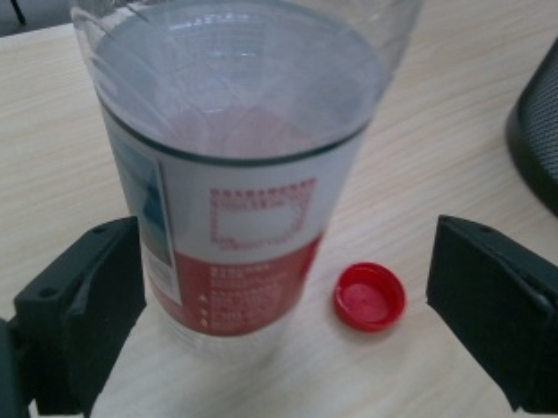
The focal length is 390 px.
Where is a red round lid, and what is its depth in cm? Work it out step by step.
Position in the image: (367, 297)
Endpoints: (336, 286), (402, 308)
Size in pixels = √((402 - 336)² + (308 - 286)²) = 70 px
True size ≈ 3.2 cm
Depth = focal length · true size / size in pixels = 390 · 3.2 / 70 = 17.8 cm
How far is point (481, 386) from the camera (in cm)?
17.0
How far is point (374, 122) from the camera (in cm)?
27.2
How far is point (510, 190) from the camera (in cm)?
24.0
